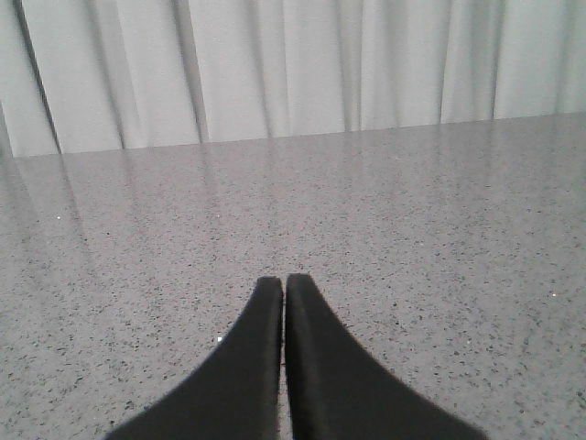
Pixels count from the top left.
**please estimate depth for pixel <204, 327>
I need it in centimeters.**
around 30.2 centimeters

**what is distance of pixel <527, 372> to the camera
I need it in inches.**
around 9.6 inches

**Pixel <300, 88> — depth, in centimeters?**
around 72.4 centimeters

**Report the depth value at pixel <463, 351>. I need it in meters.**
around 0.261 meters

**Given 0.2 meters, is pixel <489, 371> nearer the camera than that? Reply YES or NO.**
NO

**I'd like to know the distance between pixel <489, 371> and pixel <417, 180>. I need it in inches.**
around 11.9 inches

